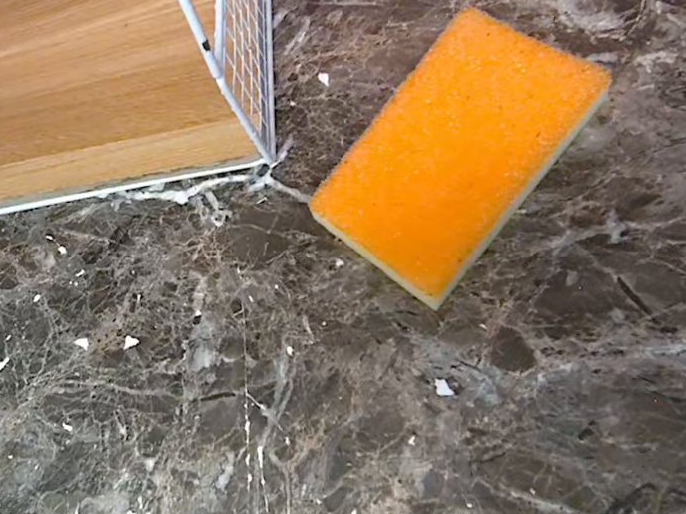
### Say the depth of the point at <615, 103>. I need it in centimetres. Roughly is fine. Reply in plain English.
Somewhere near 33 cm.

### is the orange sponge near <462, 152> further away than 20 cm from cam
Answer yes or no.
Yes.

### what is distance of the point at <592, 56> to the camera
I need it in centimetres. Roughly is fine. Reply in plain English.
Roughly 34 cm from the viewpoint.

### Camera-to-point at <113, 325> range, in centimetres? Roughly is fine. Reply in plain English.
Looks like 33 cm.

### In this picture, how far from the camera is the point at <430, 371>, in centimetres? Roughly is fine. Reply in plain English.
Somewhere near 31 cm.

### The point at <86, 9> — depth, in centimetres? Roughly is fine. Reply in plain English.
It's roughly 39 cm from the lens.

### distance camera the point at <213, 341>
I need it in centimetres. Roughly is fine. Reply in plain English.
About 32 cm from the camera.

